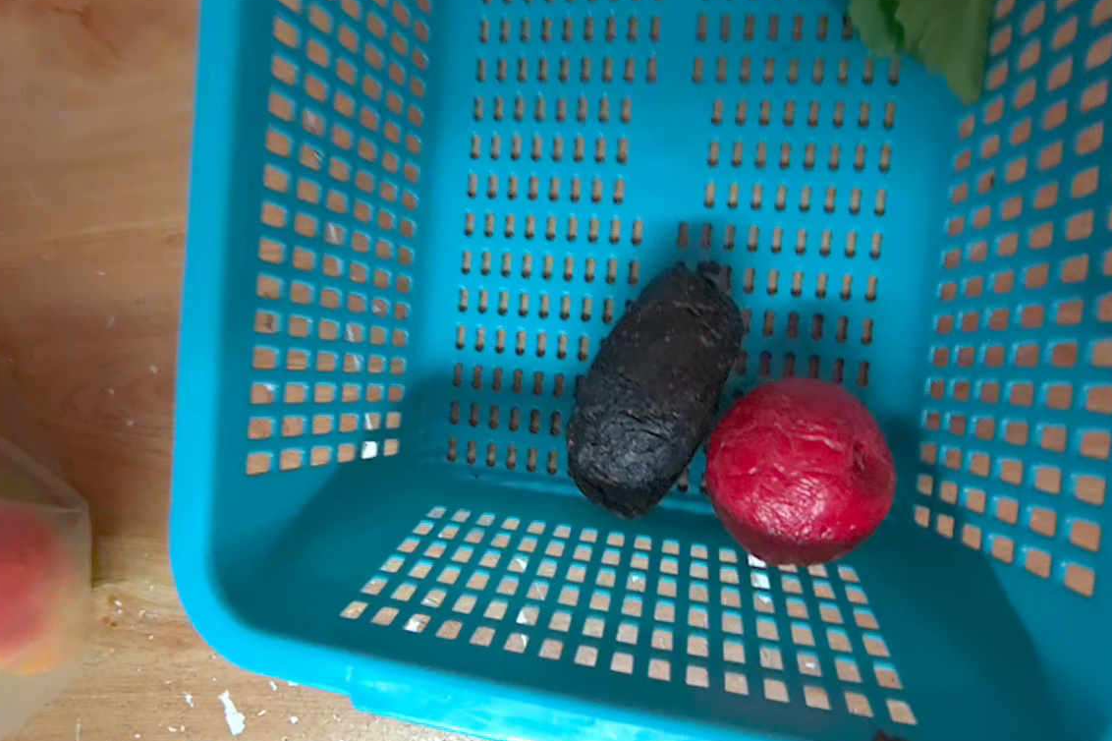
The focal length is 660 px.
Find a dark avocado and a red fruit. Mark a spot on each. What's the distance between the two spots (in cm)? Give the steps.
Dark avocado: pixel (651, 389), depth ≈ 22.7 cm
Red fruit: pixel (802, 473), depth ≈ 20.8 cm
Gap in the image plane ≈ 5.1 cm
Depth gap = 22.7 - 20.8 = 1.9 cm
Distance = √(gap in the image plane² + depth gap²) = √(5.1² + 1.9²) = 5.4 cm
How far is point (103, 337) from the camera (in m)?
0.331
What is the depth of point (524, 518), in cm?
26.9
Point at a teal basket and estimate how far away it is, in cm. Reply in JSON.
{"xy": [546, 725], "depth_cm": 17.6}
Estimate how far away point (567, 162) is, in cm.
27.5
